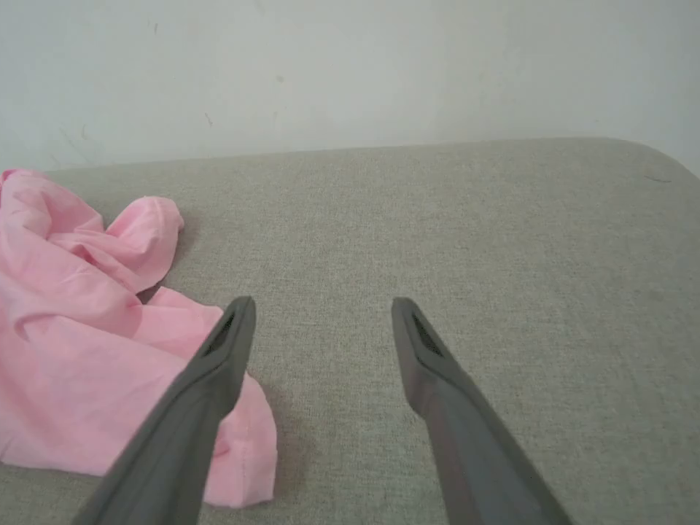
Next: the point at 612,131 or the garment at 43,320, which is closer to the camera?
The garment at 43,320, it seems.
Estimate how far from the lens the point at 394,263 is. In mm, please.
That's 266 mm.
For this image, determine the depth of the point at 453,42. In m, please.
I'd estimate 0.461 m.
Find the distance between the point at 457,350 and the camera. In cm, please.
Depth: 21.4 cm.
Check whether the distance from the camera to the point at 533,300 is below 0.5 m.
yep
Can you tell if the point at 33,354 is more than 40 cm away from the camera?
nope
